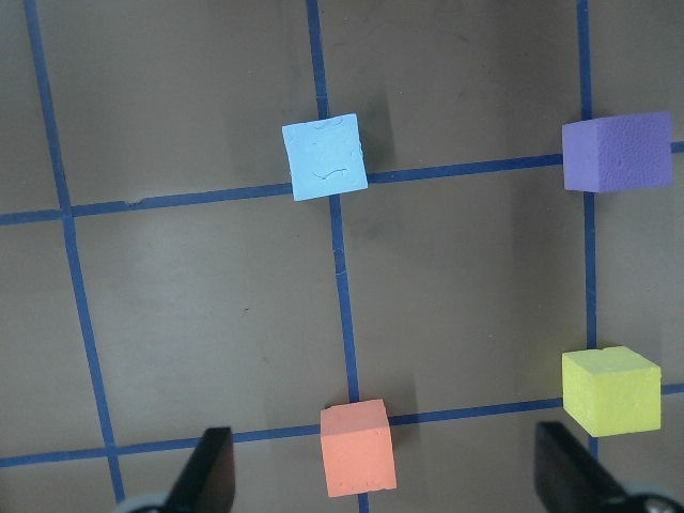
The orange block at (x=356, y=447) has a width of 61 millimetres.
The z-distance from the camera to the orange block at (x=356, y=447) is 432 millimetres.
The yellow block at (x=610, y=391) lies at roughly 431 millimetres from the camera.
